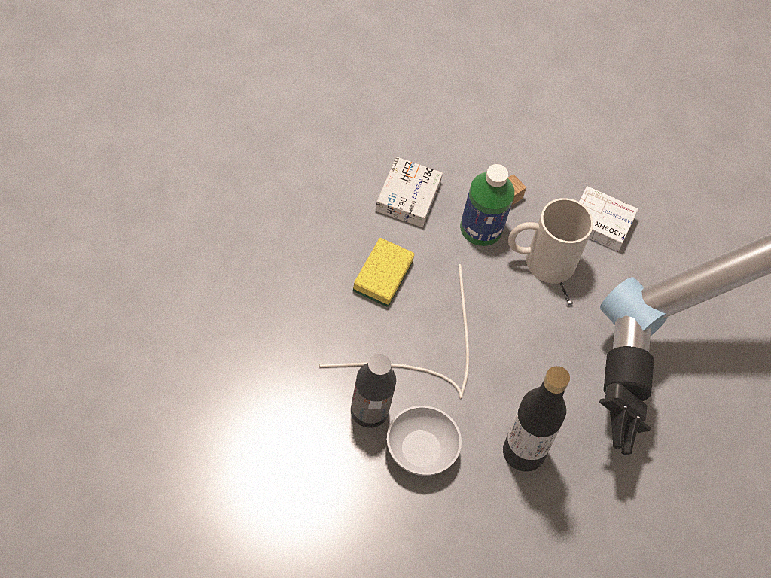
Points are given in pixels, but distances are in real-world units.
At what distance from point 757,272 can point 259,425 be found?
2.304ft

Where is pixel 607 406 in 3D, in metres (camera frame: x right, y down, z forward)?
(0.294, 0.155, 2.017)

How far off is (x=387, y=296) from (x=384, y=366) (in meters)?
0.207

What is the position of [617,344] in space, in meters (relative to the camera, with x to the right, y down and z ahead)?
(0.316, 0.075, 2.076)

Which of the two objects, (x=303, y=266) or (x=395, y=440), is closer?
(x=395, y=440)

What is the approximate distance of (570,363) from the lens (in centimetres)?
216.7

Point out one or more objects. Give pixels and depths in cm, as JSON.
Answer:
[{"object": "mug", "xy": [551, 250], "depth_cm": 215.8}, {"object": "sponge", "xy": [383, 272], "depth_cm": 218.1}]

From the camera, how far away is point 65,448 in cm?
202.4

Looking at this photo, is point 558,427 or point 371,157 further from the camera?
point 371,157

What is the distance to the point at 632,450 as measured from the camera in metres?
2.109

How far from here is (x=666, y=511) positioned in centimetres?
206.9

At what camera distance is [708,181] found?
7.707 feet

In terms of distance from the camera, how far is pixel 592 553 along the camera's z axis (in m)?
2.028

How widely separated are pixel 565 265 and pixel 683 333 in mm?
202

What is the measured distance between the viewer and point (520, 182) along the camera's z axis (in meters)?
2.276

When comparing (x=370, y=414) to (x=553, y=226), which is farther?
(x=553, y=226)

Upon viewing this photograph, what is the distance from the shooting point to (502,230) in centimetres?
224.1

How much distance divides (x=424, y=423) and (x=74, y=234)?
573 mm
